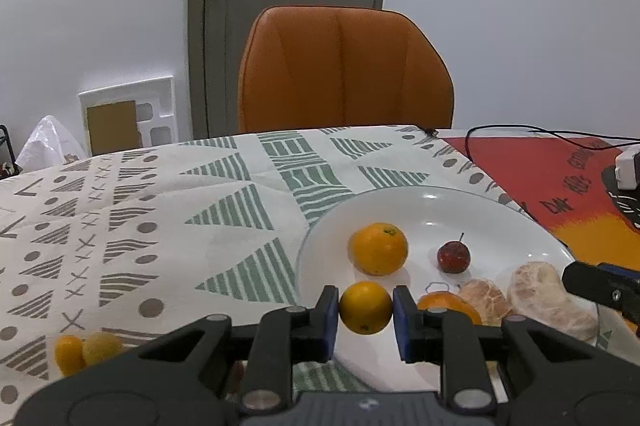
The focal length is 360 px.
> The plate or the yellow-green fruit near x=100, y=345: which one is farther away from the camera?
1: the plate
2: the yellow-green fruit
1
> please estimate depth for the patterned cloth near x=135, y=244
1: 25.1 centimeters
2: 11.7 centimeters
1
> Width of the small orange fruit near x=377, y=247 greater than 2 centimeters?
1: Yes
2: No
1
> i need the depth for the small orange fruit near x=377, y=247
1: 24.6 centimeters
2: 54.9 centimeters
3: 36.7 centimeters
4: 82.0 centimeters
1
